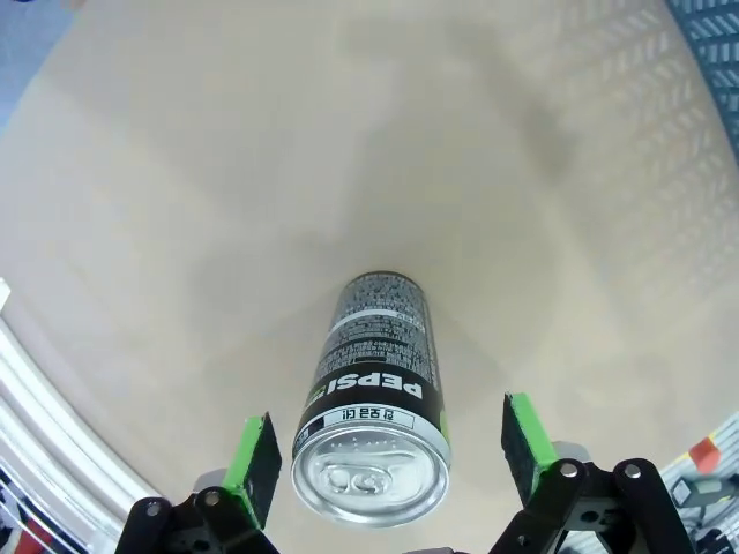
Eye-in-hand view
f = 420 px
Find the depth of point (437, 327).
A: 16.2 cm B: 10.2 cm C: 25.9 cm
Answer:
C
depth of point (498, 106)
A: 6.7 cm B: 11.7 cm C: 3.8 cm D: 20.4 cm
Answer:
D
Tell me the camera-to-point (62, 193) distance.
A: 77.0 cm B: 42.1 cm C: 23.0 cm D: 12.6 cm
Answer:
C
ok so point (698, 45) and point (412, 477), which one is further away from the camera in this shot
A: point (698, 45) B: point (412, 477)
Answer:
A
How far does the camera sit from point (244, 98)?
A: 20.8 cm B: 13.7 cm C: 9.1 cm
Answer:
A
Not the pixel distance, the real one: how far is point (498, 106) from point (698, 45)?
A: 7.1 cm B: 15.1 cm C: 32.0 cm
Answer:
B
